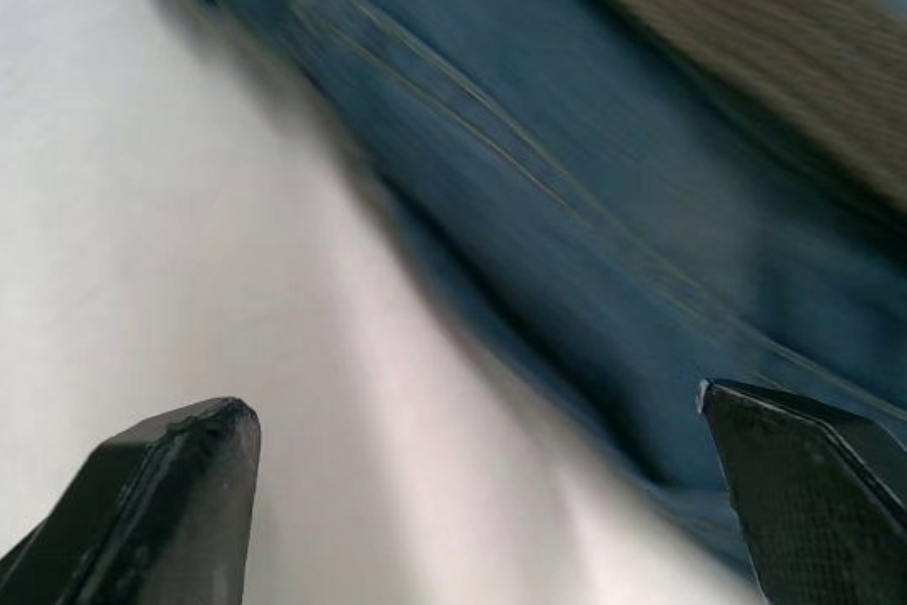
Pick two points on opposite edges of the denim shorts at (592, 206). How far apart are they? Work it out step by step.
Real span ≈ 7.1 cm
Edges: (478, 330), (706, 85)
Apparent span = √((706 − 478)² + (330 − 85)²) = 335 px
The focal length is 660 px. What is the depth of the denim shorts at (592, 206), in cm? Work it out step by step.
Depth = focal length × real span / apparent span = 660 × 7.1 / 335 = 14.0 cm
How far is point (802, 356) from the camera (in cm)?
13.7
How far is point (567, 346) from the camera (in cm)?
14.3
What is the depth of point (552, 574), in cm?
15.0
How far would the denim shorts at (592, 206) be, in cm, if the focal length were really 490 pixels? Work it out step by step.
Depth = focal length × real span / apparent span = 490 × 7.1 / 335 = 10.4 cm
